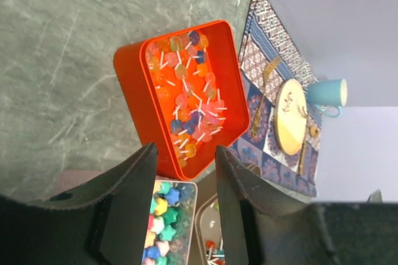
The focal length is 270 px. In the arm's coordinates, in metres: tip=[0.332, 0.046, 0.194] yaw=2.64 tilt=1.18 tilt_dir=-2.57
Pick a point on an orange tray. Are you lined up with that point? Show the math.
Orange tray: at (131, 90)
Going straight down, the gripper lands at: (54, 141)
Offset right in the picture: about 0.075 m
Offset up in the picture: about 0.061 m
Picture right, in the arm's axes = (cos(yaw), sin(yaw)) = (cos(2.64), sin(2.64)) = (-0.877, 0.481)
Picture up, in the arm's axes = (-sin(yaw), cos(yaw)) = (-0.481, -0.877)
Move = offset right * picture right + offset up * picture up = 0.075 * (-0.877, 0.481) + 0.061 * (-0.481, -0.877) = (-0.095, -0.017) m
New position = tip + move = (0.332, 0.046) + (-0.095, -0.017) = (0.237, 0.029) m
Length of the move = sqrt((-0.095)^2 + (-0.017)^2) = 0.097 m
Lined up (within 0.02 m)? 0.097 >= 0.02, so no
